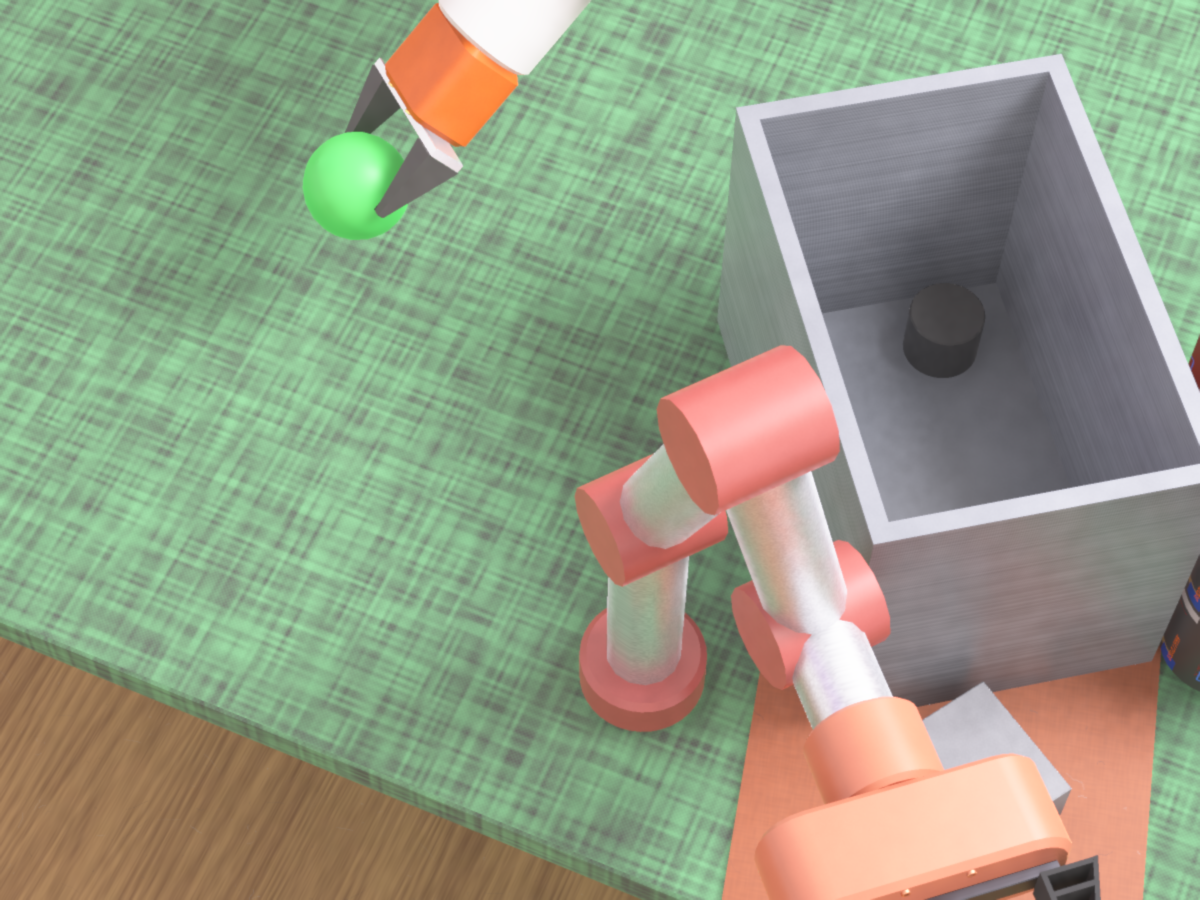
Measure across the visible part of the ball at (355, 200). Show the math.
Real span: about 6.5 cm
Opposite edges: (349, 132), (359, 239)
Apparent span = sqrt((359 - 349)^2 + (239 - 132)^2) = 107 px
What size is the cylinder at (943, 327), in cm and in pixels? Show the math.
Real span: about 6.1 cm
Opposite edges: (931, 376), (955, 284)
Apparent span = sqrt((955 - 931)^2 + (376 - 284)^2) = 95 px
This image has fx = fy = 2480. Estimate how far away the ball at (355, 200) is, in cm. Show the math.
Distance = focal length * real span / apparent span = 2480 * 6.5 / 107 = 150.7 cm
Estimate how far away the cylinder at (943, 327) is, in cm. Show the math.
Distance = focal length * real span / apparent span = 2480 * 6.1 / 95 = 159.2 cm
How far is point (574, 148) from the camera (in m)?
1.721
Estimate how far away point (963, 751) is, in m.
1.440
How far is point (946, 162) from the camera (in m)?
1.529
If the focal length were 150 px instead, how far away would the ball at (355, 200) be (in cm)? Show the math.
Distance = focal length * real span / apparent span = 150 * 6.5 / 107 = 9.1 cm
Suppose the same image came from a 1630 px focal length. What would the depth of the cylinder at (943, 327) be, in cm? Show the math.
Distance = focal length * real span / apparent span = 1630 * 6.1 / 95 = 104.7 cm
